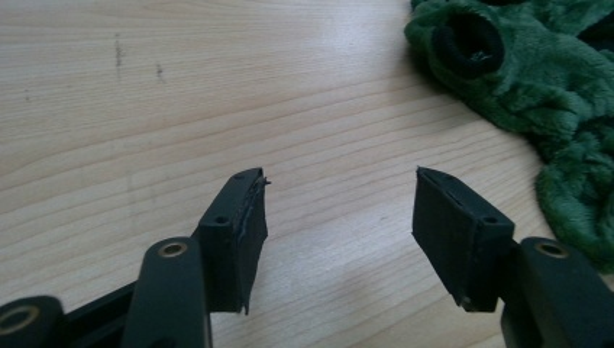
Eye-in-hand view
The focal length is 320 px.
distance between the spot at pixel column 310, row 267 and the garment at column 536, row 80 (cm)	17.0
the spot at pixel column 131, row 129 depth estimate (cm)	15.6
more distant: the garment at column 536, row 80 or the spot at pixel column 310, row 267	garment at column 536, row 80
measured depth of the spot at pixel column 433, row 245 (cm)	9.0
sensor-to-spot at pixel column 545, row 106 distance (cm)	17.3
